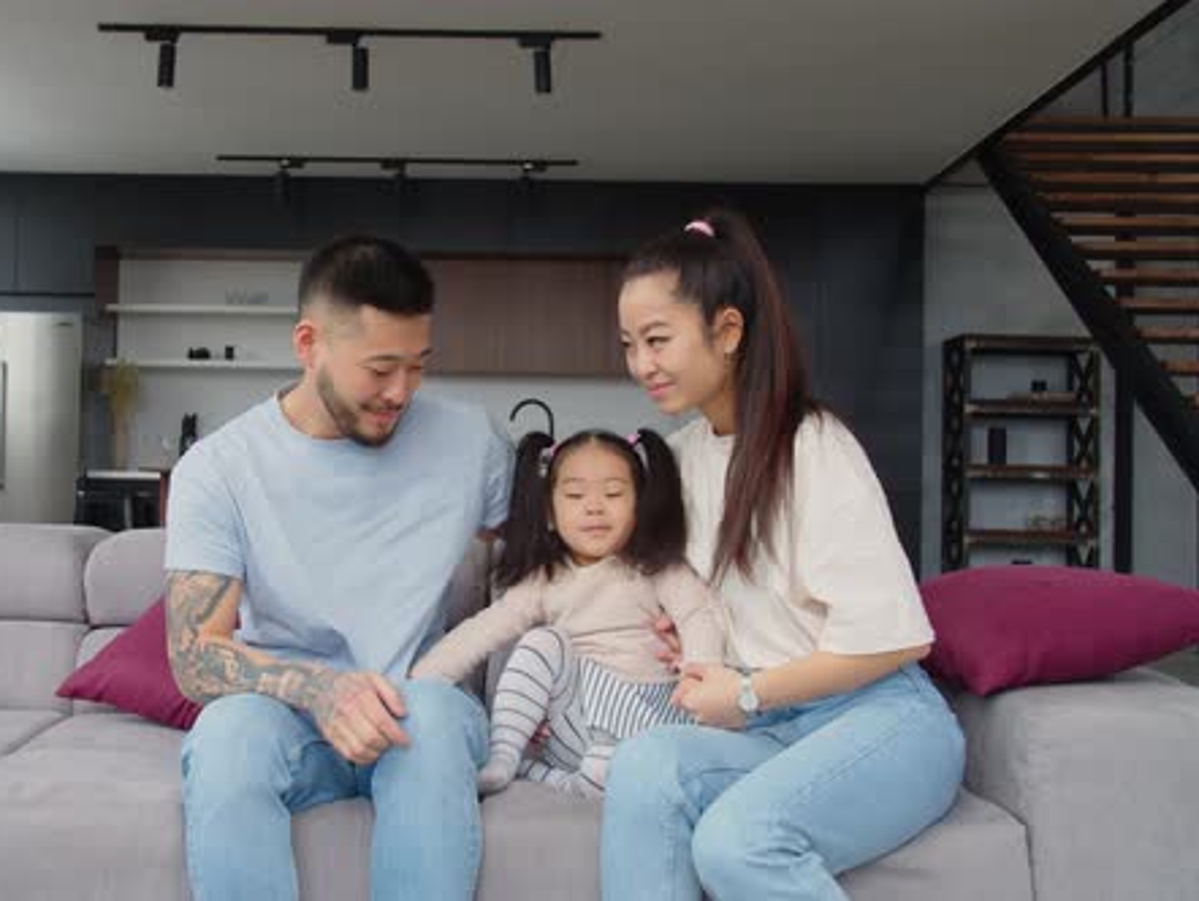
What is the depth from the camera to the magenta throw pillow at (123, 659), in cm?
233.8
